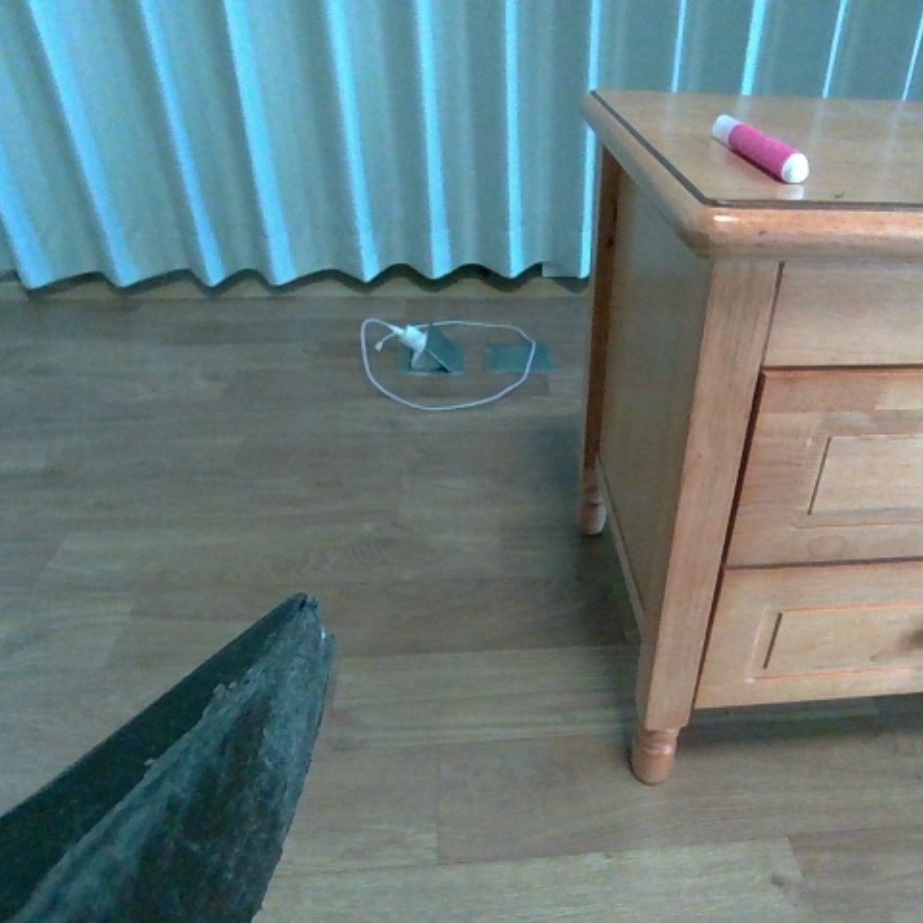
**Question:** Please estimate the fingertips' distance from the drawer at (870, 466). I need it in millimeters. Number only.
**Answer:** 428

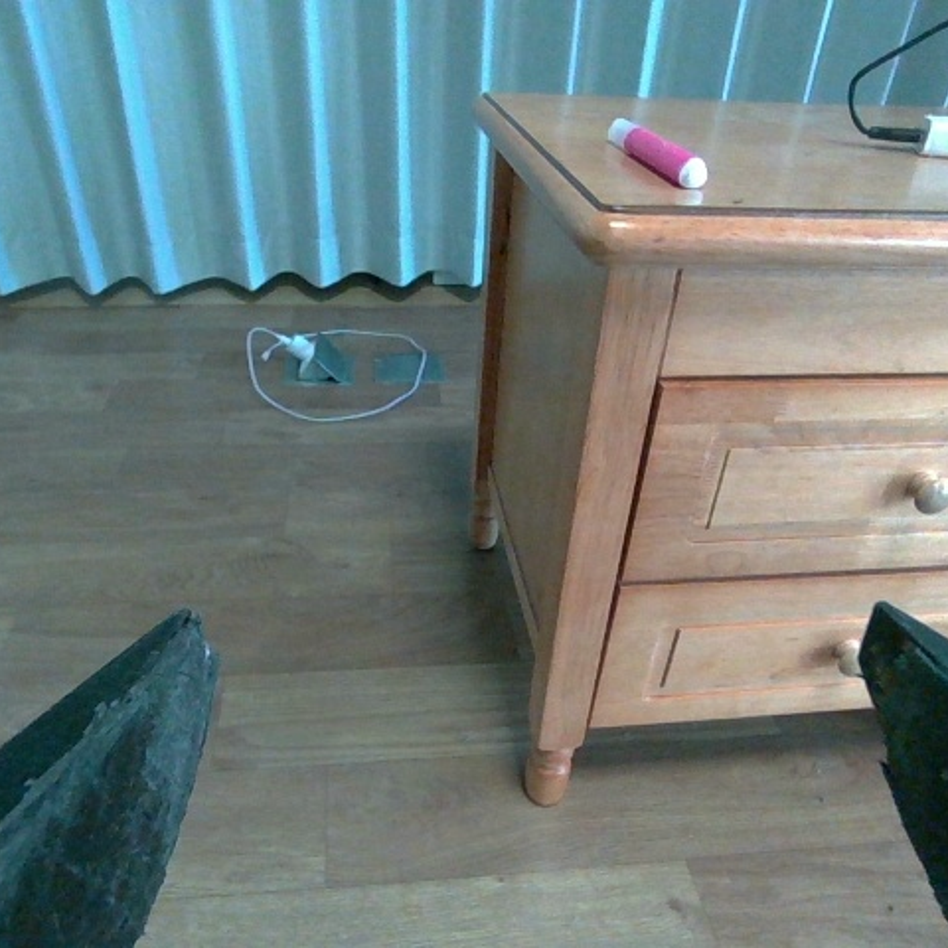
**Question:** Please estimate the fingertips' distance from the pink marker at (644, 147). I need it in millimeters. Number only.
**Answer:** 437

